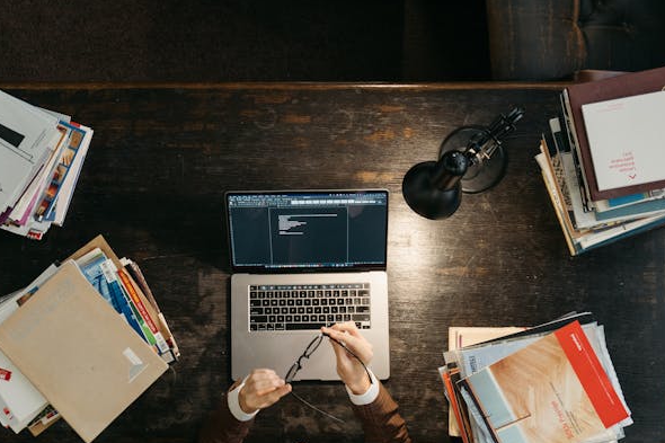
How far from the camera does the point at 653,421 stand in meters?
1.44

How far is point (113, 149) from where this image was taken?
1505 millimetres

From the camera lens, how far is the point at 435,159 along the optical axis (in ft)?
4.99

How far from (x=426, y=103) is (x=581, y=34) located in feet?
2.31

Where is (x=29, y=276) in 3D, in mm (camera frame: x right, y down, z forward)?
(-730, 133, 1449)

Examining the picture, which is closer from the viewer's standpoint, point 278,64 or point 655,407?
point 655,407

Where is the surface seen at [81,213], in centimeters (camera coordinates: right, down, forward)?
(-61, -2, 147)

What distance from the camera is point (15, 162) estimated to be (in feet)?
4.50

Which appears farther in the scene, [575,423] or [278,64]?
[278,64]

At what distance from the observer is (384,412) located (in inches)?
53.0

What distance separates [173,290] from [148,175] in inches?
11.4

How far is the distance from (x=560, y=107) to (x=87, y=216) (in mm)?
1182

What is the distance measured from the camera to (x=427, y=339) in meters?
1.46

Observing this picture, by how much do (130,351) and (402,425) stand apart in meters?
0.64

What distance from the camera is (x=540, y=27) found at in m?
1.87

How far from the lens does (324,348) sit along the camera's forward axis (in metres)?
1.43

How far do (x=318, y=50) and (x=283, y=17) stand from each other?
0.19 m

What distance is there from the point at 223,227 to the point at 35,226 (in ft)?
1.47

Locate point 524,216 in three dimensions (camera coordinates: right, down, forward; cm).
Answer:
(46, -1, 151)

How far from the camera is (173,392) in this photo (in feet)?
4.63
